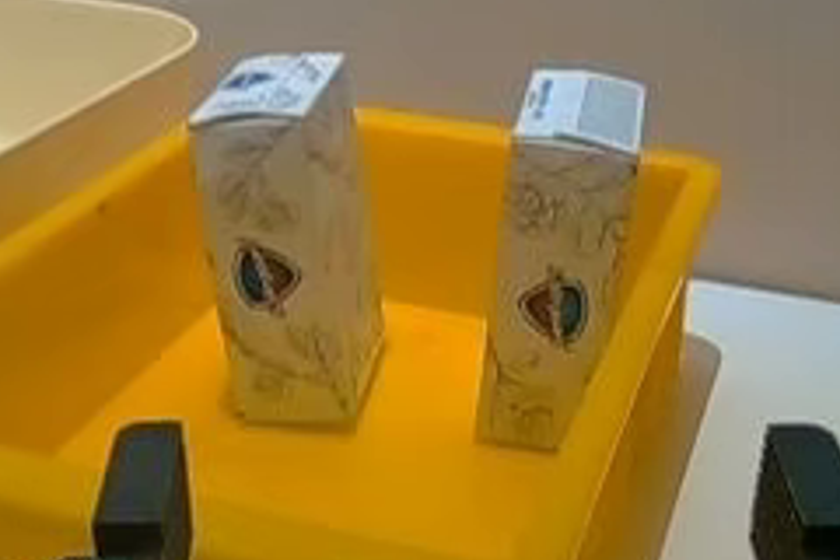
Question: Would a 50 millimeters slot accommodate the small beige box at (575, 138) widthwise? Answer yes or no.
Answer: yes

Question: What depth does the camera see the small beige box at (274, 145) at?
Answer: around 380 millimeters

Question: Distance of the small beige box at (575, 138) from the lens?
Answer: around 370 millimeters

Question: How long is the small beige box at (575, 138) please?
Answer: around 110 millimeters

